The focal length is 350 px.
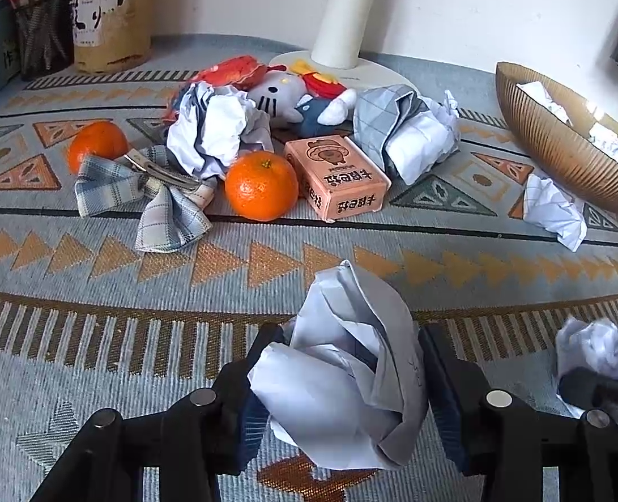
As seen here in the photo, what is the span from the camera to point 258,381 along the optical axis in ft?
0.263

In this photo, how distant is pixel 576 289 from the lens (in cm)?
18.9

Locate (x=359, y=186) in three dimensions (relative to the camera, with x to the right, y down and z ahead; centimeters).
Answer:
(2.8, -3.5, 18.8)

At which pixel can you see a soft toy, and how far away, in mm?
(275,93), 227 mm

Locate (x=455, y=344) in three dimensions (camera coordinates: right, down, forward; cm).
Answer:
(6.9, 4.5, 15.1)

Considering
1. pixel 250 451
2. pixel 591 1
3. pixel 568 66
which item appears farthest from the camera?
pixel 568 66

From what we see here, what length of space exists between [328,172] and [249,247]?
0.201 feet

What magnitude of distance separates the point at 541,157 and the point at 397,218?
0.189 metres

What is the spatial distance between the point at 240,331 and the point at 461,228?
15.3 centimetres

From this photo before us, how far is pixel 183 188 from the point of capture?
0.573ft

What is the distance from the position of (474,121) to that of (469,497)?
367mm

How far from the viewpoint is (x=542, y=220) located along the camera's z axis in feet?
0.696

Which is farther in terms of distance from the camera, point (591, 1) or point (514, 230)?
point (591, 1)

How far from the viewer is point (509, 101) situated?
274 mm

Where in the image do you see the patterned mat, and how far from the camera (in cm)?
[68,294], 13.5 cm

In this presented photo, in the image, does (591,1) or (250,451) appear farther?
(591,1)

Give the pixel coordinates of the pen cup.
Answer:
(111, 17)

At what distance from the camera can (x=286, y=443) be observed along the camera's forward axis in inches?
4.43

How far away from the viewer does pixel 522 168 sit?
291 mm

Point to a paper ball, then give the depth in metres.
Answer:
(346, 374), 0.076 metres

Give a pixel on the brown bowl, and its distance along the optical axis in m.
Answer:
(572, 158), 0.227 m

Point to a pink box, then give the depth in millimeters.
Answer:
(343,184), 186 millimeters

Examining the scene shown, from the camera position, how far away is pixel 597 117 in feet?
1.011
